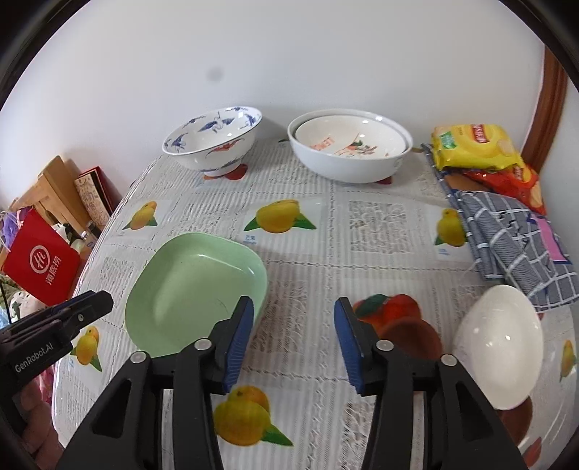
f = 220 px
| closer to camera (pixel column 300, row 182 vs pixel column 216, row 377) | pixel column 216, row 377 |
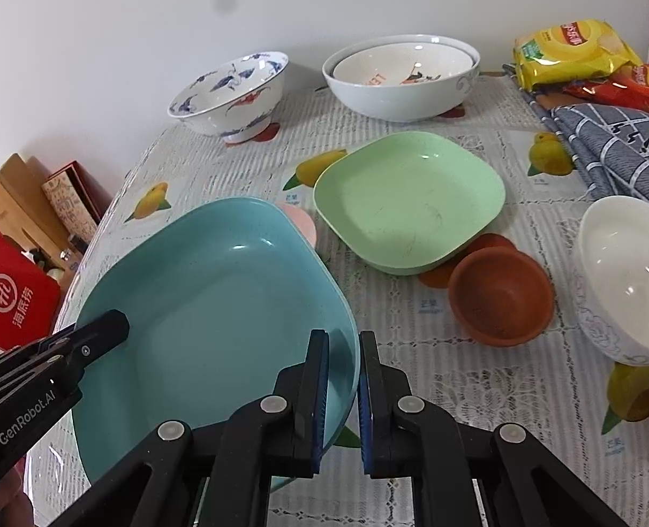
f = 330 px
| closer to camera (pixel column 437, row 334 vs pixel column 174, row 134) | pixel column 437, row 334 |
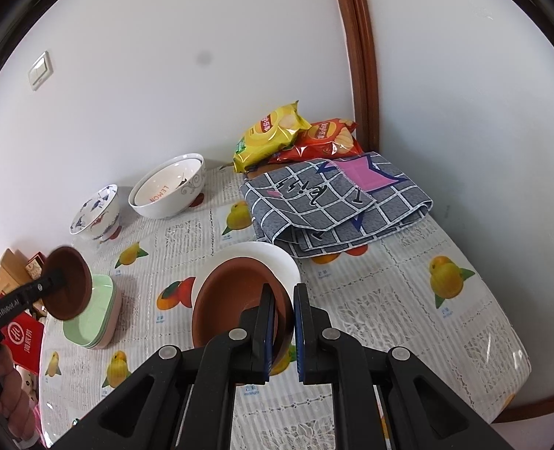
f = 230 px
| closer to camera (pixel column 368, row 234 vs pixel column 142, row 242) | pixel column 368, row 234 |
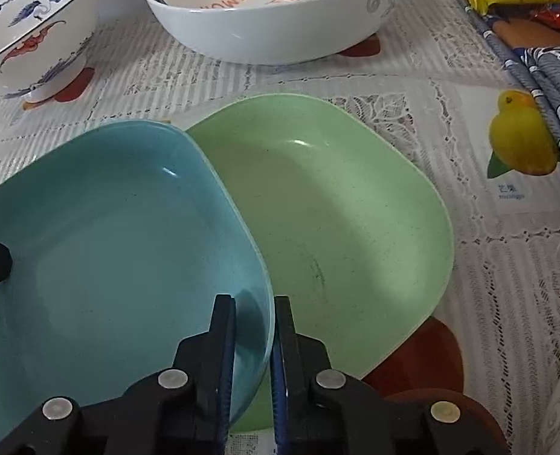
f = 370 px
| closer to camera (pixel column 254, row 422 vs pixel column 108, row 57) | pixel column 254, row 422 |
